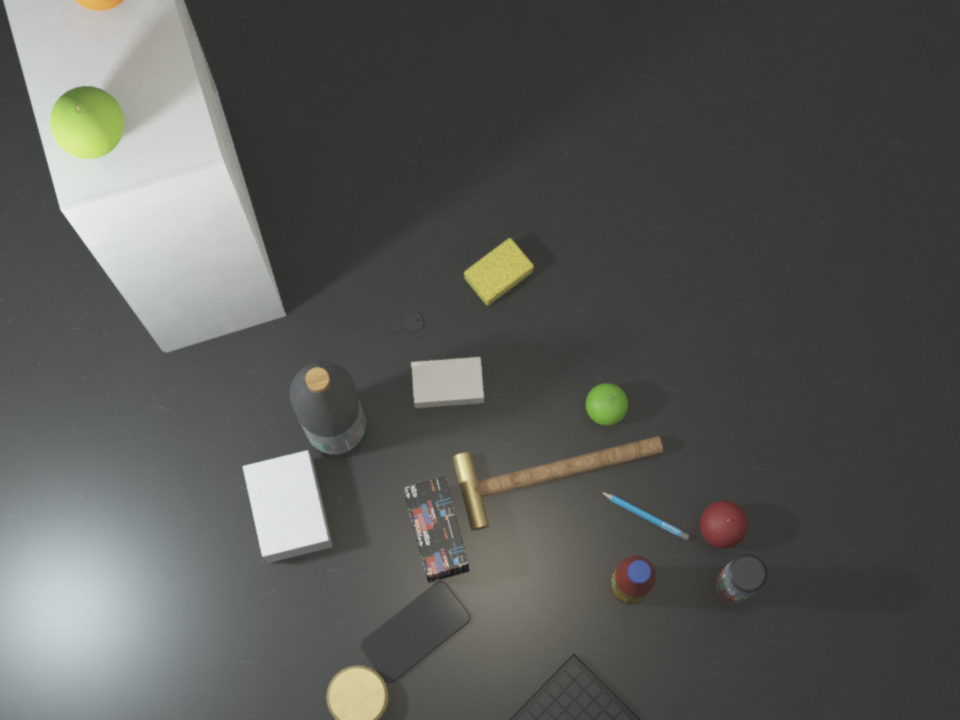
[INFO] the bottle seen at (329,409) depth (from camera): 216 centimetres.
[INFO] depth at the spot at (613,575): 230 centimetres.
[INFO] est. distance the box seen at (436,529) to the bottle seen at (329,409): 26 centimetres.
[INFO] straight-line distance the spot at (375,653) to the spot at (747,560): 54 centimetres.
